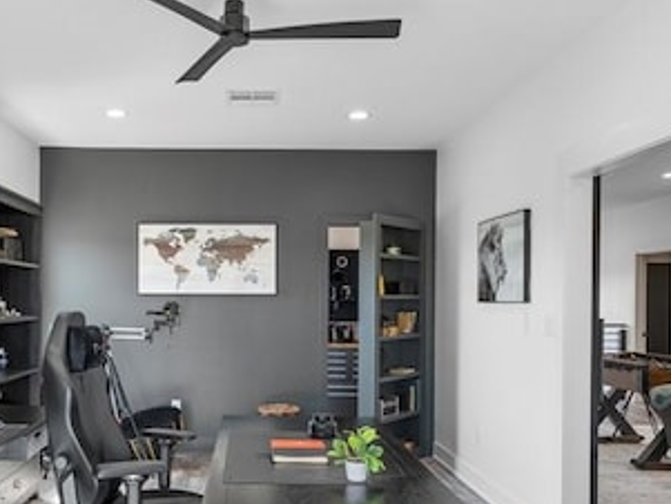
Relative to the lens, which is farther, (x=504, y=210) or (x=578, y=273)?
(x=504, y=210)

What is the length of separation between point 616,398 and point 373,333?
2.99 meters

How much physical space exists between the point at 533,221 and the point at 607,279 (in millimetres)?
6739

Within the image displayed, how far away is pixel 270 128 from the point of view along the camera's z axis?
17.4 ft

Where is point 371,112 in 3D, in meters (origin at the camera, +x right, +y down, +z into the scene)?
(0.22, -0.95, 4.97)

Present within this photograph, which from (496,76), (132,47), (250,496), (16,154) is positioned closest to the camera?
(250,496)

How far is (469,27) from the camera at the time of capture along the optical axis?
353 centimetres

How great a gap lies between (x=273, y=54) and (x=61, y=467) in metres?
2.39

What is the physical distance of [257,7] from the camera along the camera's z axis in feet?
10.3

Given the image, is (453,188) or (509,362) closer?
(509,362)

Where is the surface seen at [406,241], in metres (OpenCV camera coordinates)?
(0.57, -0.07, 6.05)

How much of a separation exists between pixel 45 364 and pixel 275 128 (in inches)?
127

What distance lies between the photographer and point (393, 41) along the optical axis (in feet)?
11.9

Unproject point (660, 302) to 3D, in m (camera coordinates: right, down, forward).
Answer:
(4.12, 0.68, 9.69)

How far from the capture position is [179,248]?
584 centimetres

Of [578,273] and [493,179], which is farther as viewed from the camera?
[493,179]

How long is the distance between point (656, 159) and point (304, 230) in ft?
9.91

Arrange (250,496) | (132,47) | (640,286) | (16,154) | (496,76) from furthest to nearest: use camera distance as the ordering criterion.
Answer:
(640,286) > (16,154) > (496,76) > (132,47) > (250,496)

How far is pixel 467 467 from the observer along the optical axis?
17.2 ft

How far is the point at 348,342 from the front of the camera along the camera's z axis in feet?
19.9

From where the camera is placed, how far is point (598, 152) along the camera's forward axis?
11.4 feet

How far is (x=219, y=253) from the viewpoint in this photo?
19.4 feet

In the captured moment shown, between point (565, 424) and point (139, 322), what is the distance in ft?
11.5
